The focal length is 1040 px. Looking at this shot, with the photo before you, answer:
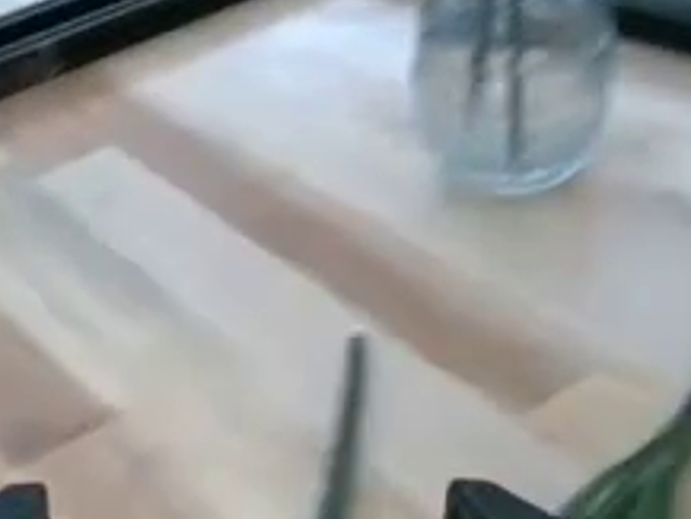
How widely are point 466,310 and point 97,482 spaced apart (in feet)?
0.464

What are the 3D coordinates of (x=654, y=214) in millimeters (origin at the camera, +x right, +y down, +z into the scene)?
(111, -15, 409)

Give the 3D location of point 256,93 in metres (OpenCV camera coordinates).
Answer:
(-0.047, -0.084, 0.538)

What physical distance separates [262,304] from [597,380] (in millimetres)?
120

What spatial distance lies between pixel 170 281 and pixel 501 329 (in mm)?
127

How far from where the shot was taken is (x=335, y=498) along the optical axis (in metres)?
0.296

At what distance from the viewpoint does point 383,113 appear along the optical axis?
504 millimetres

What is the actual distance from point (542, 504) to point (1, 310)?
0.220 metres

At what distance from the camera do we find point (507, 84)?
1.311 ft

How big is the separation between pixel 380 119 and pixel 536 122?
10.8cm

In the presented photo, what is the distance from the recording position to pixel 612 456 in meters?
0.307

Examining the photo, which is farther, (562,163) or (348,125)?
(348,125)

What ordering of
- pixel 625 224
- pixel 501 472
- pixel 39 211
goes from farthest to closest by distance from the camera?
pixel 39 211
pixel 625 224
pixel 501 472

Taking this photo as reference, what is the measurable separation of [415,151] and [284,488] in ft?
0.684

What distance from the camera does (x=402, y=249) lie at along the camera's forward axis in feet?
1.332

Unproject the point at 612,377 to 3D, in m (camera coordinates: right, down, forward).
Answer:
(0.081, 0.037, 0.336)

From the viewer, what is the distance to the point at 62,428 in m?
0.332

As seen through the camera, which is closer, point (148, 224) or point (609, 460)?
point (609, 460)

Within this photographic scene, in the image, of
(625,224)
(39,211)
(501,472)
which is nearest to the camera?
(501,472)

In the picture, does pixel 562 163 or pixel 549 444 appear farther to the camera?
pixel 562 163

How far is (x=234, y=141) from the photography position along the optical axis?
1.626ft

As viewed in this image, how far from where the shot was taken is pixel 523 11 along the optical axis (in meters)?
0.393

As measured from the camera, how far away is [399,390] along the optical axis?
336 mm
